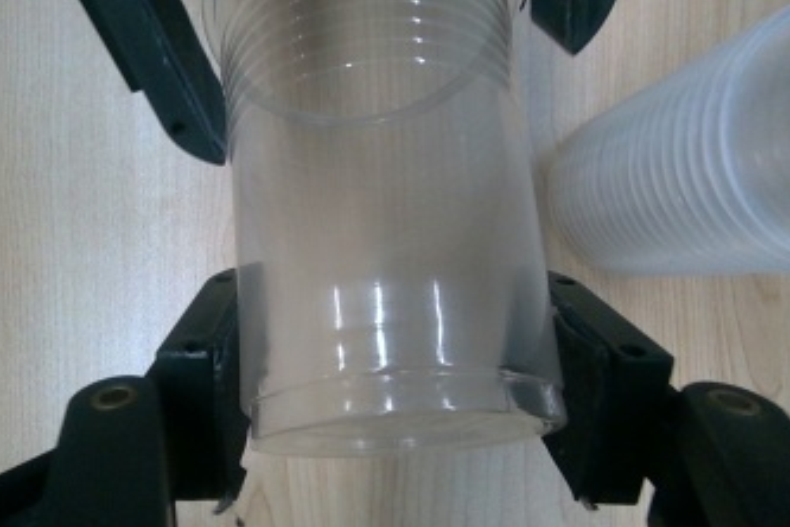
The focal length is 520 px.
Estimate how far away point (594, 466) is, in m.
0.078
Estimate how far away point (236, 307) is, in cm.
8.7
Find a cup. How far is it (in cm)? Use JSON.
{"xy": [397, 347], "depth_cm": 6.9}
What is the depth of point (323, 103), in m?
0.079
